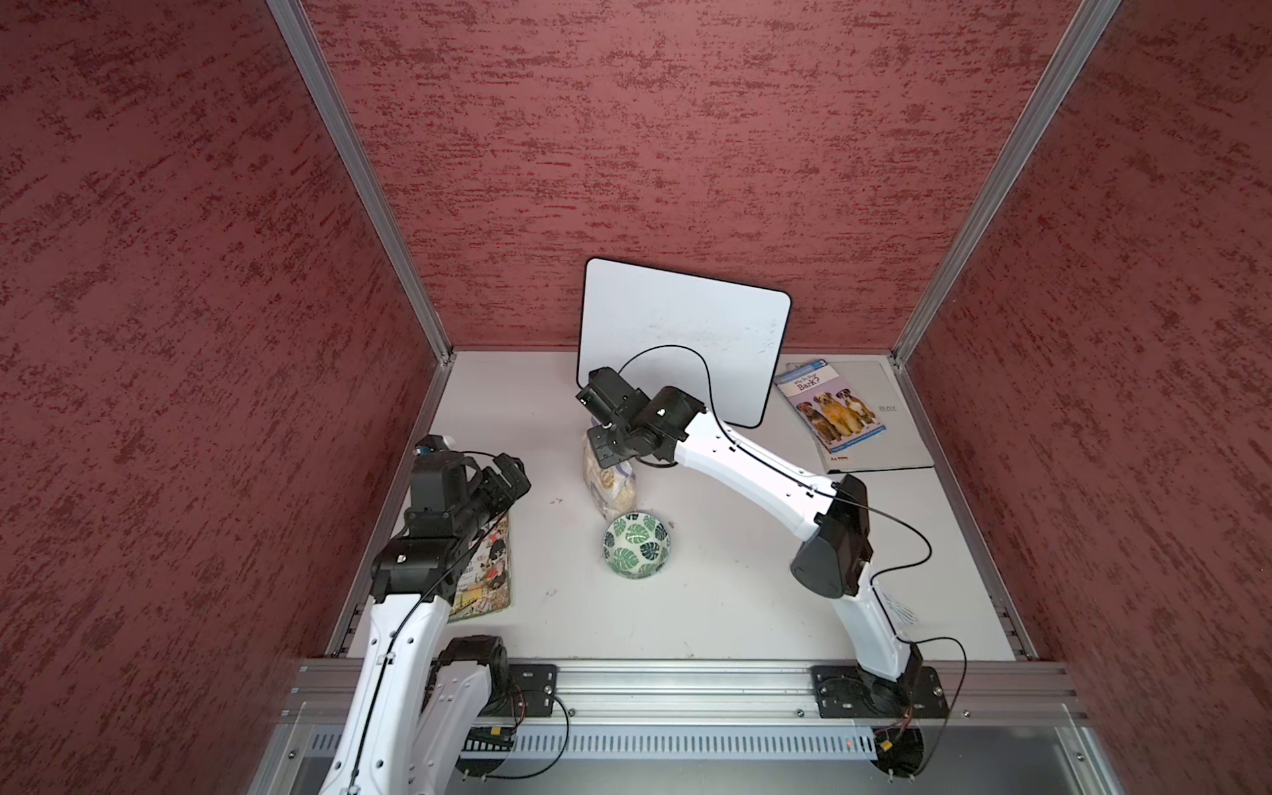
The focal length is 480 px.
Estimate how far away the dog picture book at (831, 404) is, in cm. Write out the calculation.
Edge pixels: (803, 367), (859, 441)
Physical size: about 21.4 cm
Size in pixels = sqrt((859 - 803)^2 + (441 - 367)^2) = 93 px
Distance from the camera = focal length * physical size / size in pixels = 480 * 21.4 / 93 = 110.5 cm
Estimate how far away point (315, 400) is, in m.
0.796
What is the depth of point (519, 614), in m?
0.837
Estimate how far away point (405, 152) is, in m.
0.889
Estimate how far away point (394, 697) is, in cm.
42.7
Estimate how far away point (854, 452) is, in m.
1.025
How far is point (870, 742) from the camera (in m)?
0.717
